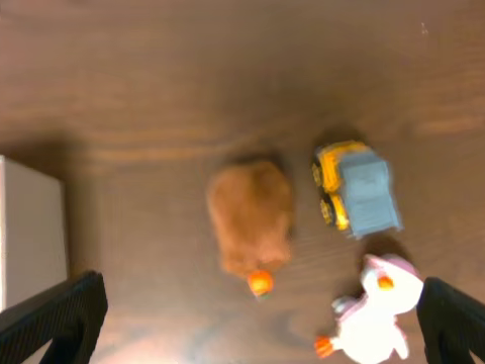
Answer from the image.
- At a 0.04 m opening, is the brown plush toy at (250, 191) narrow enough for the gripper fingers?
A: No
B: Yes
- A
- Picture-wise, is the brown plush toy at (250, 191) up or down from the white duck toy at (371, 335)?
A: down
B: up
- B
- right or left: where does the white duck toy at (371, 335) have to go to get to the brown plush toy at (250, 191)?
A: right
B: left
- B
